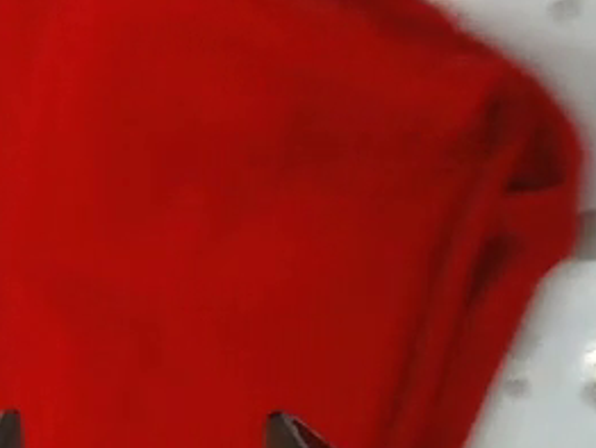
Estimate how far from the lens the surface at column 401, row 62 is. Use millimetres. Digits only.
196
what is distance between the surface at column 283, row 162 and the surface at column 401, row 62
Use millimetres. Digits only.
35
Next: the surface at column 358, row 67 or the surface at column 30, row 1, which is closer to the camera?
surface at column 358, row 67
Checking: how far is the surface at column 524, row 217 from my camera right now? Use millimetres. Digits only.
201
does the surface at column 333, row 417 exceed 400 mm in distance from the camera
(yes/no)
no
How much is the distance from the surface at column 524, row 217 to the surface at column 358, row 67? Use millimetres. Digits only.
47
